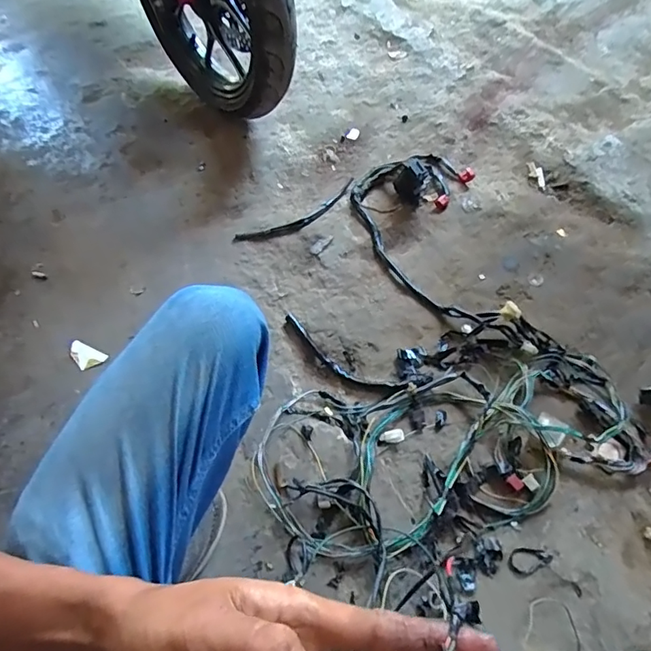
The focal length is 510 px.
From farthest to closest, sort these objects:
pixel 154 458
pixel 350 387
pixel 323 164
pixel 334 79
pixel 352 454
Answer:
pixel 334 79
pixel 323 164
pixel 350 387
pixel 352 454
pixel 154 458

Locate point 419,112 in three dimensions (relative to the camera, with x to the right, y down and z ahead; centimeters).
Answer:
(21.2, -48.3, 114.6)

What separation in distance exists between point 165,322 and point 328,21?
1.205m

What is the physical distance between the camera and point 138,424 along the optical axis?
16.86 inches

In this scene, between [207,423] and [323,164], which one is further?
[323,164]

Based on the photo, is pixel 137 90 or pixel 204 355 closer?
pixel 204 355

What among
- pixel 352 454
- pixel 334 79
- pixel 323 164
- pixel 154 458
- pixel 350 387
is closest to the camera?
pixel 154 458

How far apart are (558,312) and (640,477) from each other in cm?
29.2

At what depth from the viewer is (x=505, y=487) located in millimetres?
730

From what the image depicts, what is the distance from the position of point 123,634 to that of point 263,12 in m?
0.881

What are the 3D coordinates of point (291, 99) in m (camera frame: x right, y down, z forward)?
(-0.079, -0.533, 1.190)

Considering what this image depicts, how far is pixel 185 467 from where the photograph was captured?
1.440 ft

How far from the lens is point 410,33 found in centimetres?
126.8

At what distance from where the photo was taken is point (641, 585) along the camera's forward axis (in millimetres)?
670

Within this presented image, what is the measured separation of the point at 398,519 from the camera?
70.1 centimetres

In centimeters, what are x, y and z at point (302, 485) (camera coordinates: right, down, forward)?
(-3.1, 22.3, 70.4)

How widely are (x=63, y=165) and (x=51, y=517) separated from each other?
905 mm

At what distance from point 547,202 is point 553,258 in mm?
146

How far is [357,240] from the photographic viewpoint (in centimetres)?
97.3

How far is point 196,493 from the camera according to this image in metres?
0.457

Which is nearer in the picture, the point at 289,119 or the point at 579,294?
the point at 579,294

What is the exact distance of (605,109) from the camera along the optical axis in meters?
1.140

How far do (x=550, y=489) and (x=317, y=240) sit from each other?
1.907 ft
